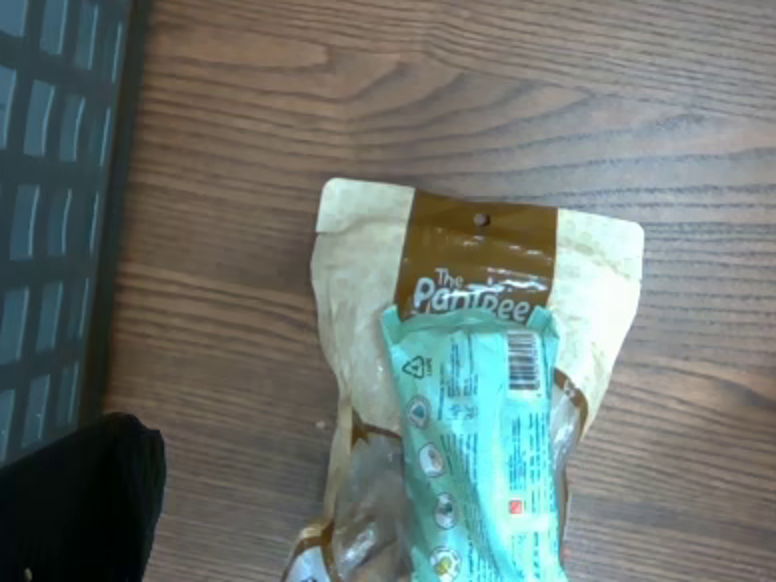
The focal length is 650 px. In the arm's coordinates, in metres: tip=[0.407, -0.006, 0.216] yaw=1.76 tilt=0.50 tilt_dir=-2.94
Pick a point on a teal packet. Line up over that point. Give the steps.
Teal packet: pixel (471, 359)
Where the gripper would land: (466, 320)
Gap right in the picture ≈ 0.002 m
Gap up in the picture ≈ -0.015 m
Picture right, in the arm's axes = (cos(yaw), sin(yaw)) = (cos(1.76), sin(1.76)) = (-0.188, 0.982)
Picture up, in the arm's axes = (-sin(yaw), cos(yaw)) = (-0.982, -0.188)
Move = gap right * picture right + gap up * picture up = 0.002 * (-0.188, 0.982) + (-0.015) * (-0.982, -0.188) = (0.014, 0.005) m
New position = tip + move = (0.407, -0.006) + (0.014, 0.005) = (0.421, -0.001) m
Length of the move = sqrt(0.014^2 + 0.005^2) = 0.015 m
Lined up already (within 0.02 m)? 0.015 < 0.02, so yes
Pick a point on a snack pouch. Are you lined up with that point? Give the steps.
Snack pouch: pixel (427, 253)
Where the gripper would land: (466, 320)
Gap right in the picture ≈ -0.018 m
Gap up in the picture ≈ 0.028 m
Picture right, in the arm's axes = (cos(yaw), sin(yaw)) = (cos(1.76), sin(1.76)) = (-0.188, 0.982)
Picture up, in the arm's axes = (-sin(yaw), cos(yaw)) = (-0.982, -0.188)
Move = gap right * picture right + gap up * picture up = -0.018 * (-0.188, 0.982) + 0.028 * (-0.982, -0.188) = (-0.024, -0.023) m
New position = tip + move = (0.407, -0.006) + (-0.024, -0.023) = (0.383, -0.029) m
Length of the move = sqrt((-0.024)^2 + (-0.023)^2) = 0.033 m
Lined up (within 0.02 m)? 0.033 >= 0.02, so no
